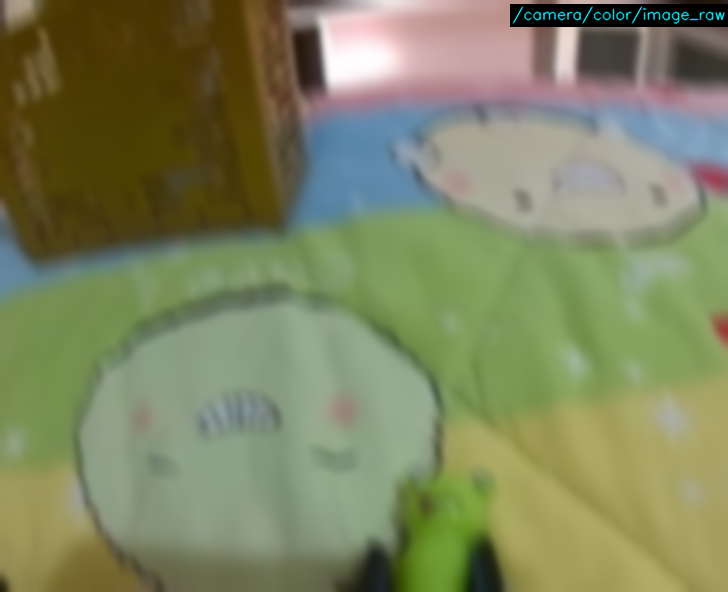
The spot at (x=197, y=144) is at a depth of 0.227m.
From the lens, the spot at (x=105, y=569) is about 0.121m away.
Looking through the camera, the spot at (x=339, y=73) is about 1.083m away.
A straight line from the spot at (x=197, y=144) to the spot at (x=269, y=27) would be 0.060m long.
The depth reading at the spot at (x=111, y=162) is 0.231m.
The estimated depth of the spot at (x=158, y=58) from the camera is 0.201m.
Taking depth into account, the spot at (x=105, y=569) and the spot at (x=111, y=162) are 0.179m apart.
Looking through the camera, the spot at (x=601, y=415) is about 0.138m away.
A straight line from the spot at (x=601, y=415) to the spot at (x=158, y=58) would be 0.209m long.
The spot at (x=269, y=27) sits 0.222m from the camera.
